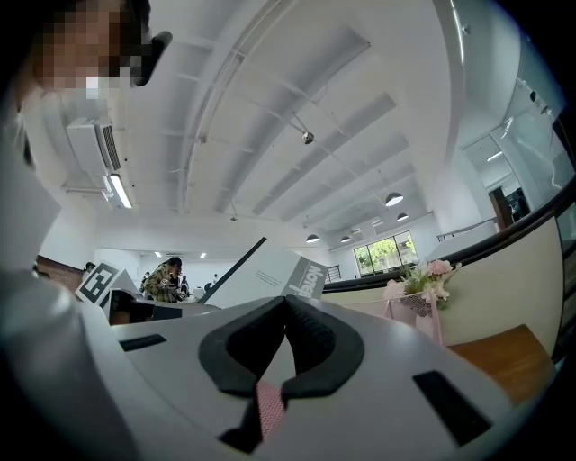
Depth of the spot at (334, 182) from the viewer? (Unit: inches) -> The spot at (334, 182) sits about 169.9 in away.
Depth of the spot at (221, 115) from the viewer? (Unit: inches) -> The spot at (221, 115) sits about 70.9 in away.
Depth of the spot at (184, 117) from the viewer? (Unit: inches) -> The spot at (184, 117) sits about 60.6 in away.
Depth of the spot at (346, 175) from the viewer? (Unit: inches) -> The spot at (346, 175) sits about 157.6 in away.
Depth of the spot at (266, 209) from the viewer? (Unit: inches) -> The spot at (266, 209) sits about 199.1 in away.
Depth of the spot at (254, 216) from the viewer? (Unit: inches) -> The spot at (254, 216) sits about 210.1 in away.
